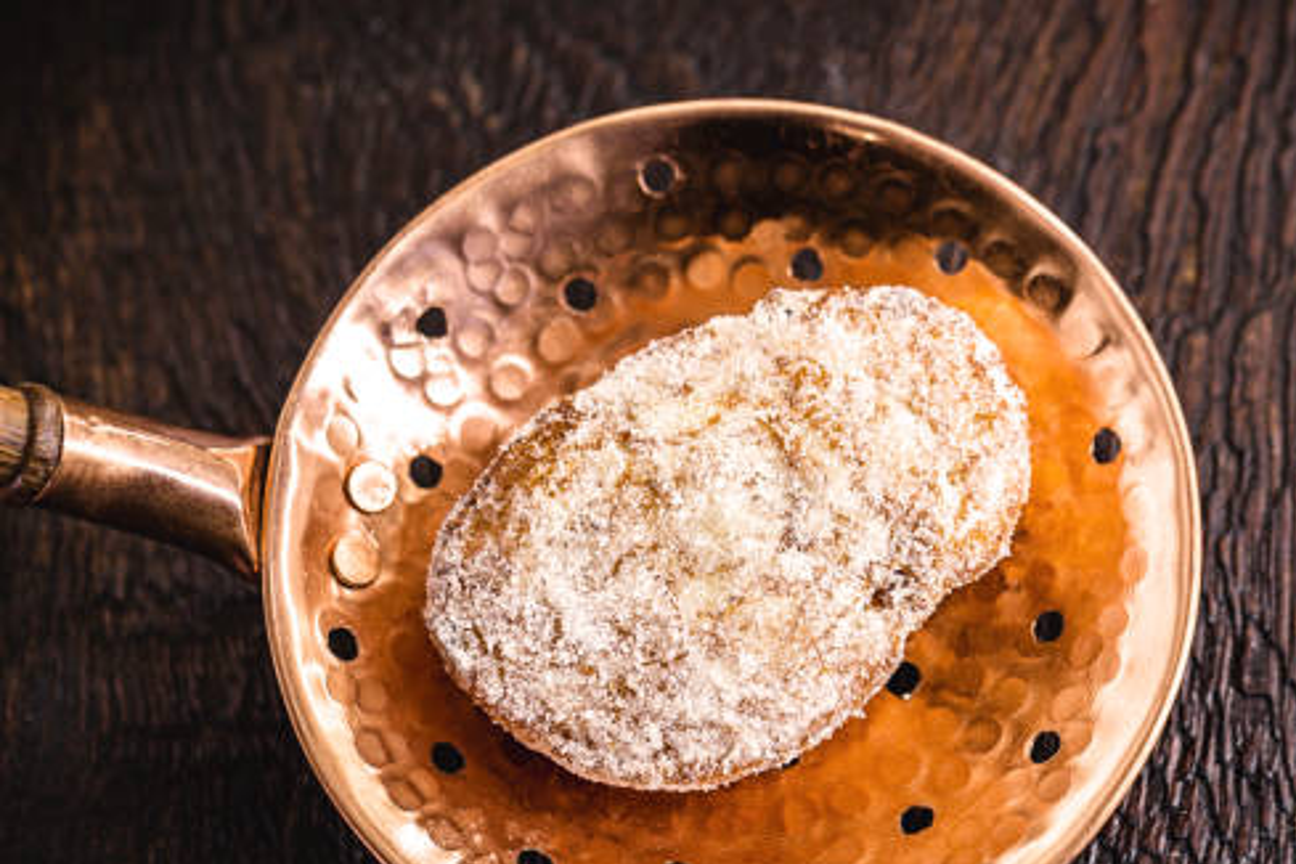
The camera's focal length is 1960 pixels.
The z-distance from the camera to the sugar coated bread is three hundred twenty millimetres.
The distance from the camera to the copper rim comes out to three hundred sixty-three millimetres.
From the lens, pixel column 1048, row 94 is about four hundred six millimetres away.
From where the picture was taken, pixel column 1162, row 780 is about three hundred sixty-eight millimetres away.
